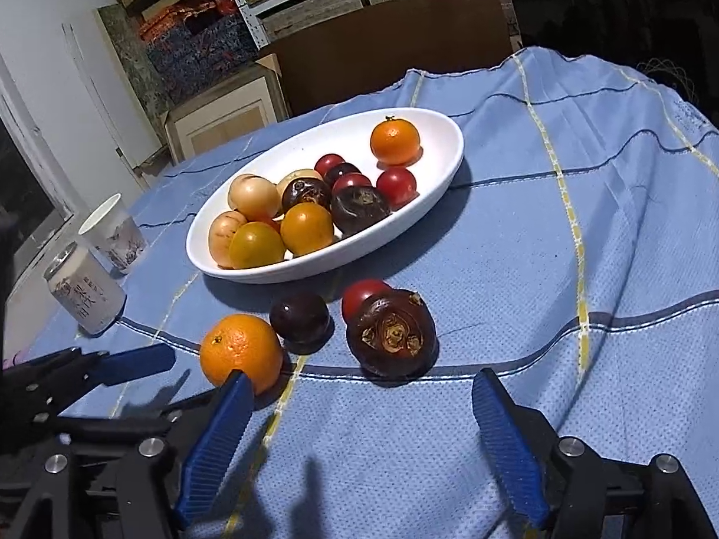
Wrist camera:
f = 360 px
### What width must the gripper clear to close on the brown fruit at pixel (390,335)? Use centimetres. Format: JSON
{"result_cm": 4.2}

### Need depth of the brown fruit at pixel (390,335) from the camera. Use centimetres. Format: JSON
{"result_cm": 16.3}

